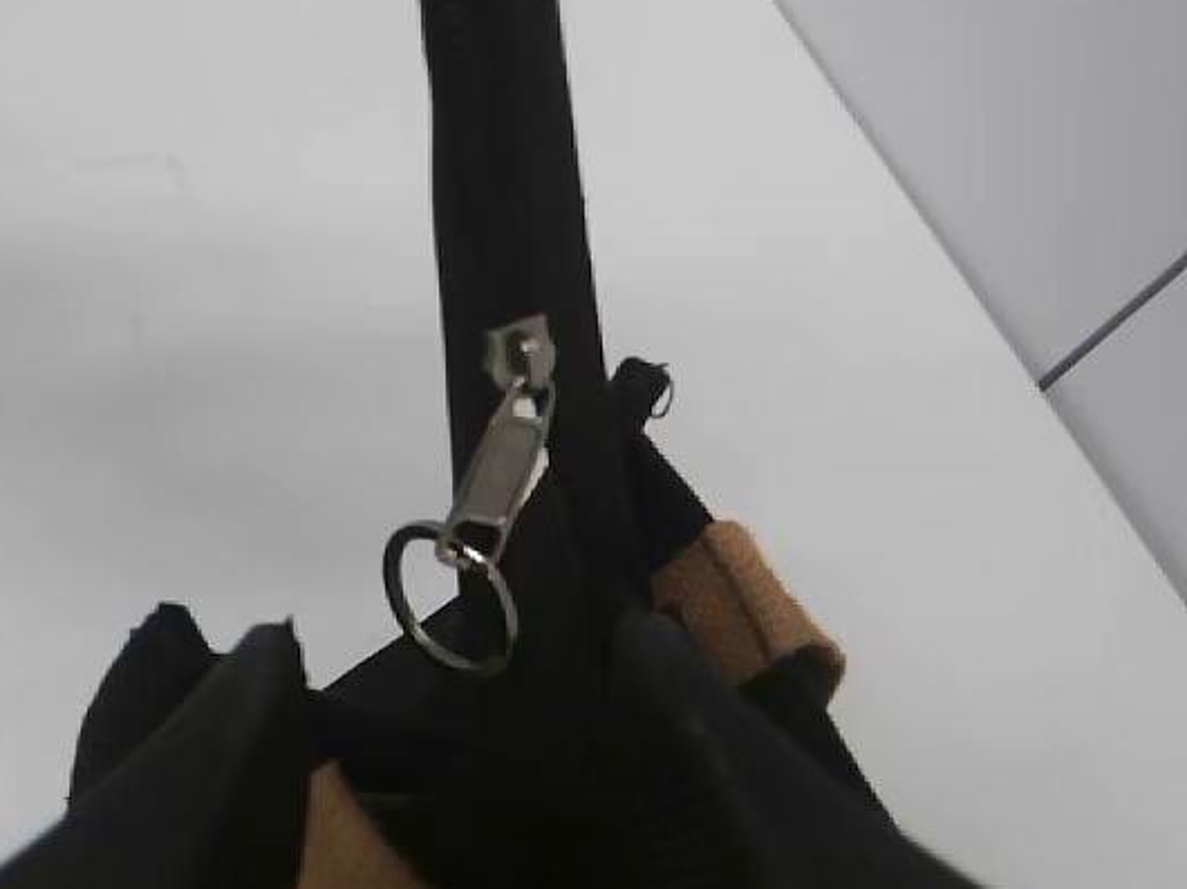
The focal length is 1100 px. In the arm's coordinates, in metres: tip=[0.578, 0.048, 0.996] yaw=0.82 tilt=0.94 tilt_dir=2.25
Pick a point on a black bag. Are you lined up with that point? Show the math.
Black bag: at (632, 849)
Going straight down, the gripper lands at: (409, 793)
Gap right in the image ≈ 0.016 m
Gap up in the image ≈ -0.015 m
Image right, in the arm's axes = (cos(yaw), sin(yaw)) = (cos(0.82), sin(0.82)) = (0.682, 0.731)
Image up, in the arm's axes = (-sin(yaw), cos(yaw)) = (-0.731, 0.682)
Move = gap right × image right + gap up × image up = 0.016 × (0.682, 0.731) + (-0.015) × (-0.731, 0.682) = (0.022, 0.001) m
New position = tip + move = (0.578, 0.048) + (0.022, 0.001) = (0.600, 0.049) m
Distance to move = √(0.022² + 0.001²) = 0.022 m
Lined up (within 0.02 m)? 0.022 ≥ 0.02, so no
